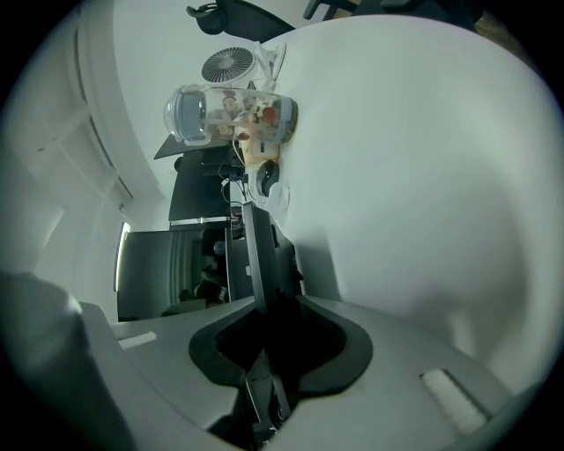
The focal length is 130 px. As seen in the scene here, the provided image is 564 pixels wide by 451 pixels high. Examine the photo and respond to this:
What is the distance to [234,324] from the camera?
0.06 meters

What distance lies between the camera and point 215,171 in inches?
25.70

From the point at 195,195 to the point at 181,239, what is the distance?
0.48m

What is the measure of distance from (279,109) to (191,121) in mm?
120

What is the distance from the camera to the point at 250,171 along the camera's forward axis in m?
0.42

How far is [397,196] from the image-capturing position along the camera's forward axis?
64 mm

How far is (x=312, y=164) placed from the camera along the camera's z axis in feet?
0.47

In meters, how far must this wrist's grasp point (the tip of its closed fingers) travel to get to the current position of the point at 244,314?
0.04

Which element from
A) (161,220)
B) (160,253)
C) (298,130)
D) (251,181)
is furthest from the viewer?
(161,220)

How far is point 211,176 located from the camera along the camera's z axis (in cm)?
77.2

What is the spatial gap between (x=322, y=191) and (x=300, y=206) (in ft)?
0.17

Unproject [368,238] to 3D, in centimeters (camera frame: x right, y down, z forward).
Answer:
(6.2, 0.7, 8.6)

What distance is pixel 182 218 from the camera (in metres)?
0.64

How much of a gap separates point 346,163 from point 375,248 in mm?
71

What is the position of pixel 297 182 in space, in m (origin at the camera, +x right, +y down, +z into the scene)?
(0.021, -0.064, 0.180)

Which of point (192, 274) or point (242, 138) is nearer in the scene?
point (242, 138)

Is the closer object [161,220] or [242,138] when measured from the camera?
[242,138]

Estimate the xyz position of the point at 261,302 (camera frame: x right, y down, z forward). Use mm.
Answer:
(-14, 49, 80)

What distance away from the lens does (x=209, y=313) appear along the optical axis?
0.223 ft

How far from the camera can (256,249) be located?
8.6 cm

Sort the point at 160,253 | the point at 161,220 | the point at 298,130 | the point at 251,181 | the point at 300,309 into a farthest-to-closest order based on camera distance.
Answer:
the point at 161,220
the point at 251,181
the point at 160,253
the point at 298,130
the point at 300,309

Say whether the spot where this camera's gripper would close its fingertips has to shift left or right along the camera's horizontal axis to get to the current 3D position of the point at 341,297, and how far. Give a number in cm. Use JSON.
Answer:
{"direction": "right", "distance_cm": 6.3}

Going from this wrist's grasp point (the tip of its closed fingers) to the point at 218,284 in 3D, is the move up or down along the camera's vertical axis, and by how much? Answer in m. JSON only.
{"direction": "down", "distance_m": 0.102}

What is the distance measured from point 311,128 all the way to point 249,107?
0.323ft

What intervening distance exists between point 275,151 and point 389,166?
210mm

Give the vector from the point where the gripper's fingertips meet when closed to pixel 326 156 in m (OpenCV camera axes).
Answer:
(0.051, -0.125, 0.013)

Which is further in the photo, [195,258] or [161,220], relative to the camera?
[161,220]
